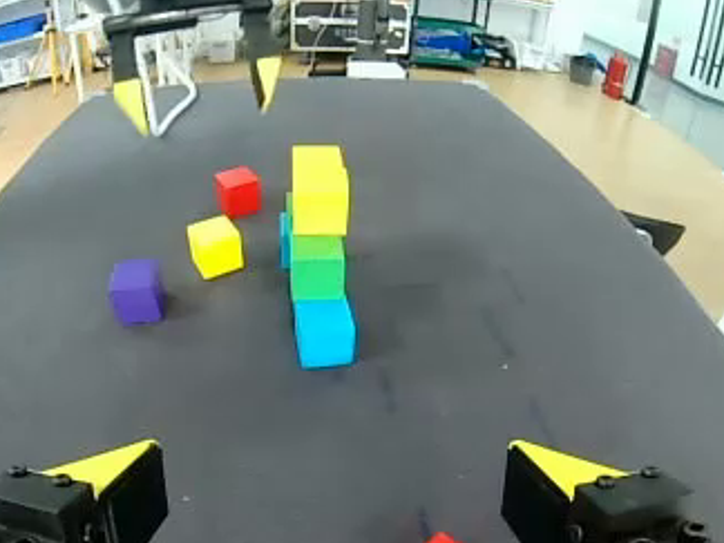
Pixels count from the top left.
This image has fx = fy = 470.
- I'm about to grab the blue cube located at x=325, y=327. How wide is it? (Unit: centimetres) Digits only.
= 3.2
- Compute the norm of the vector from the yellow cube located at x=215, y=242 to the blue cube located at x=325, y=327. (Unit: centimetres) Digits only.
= 10.9
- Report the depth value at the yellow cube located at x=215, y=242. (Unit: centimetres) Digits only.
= 31.6
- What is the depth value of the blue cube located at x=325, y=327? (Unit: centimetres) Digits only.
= 26.1
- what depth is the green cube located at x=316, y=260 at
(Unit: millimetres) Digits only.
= 259
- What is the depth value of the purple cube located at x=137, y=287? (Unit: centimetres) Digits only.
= 27.2
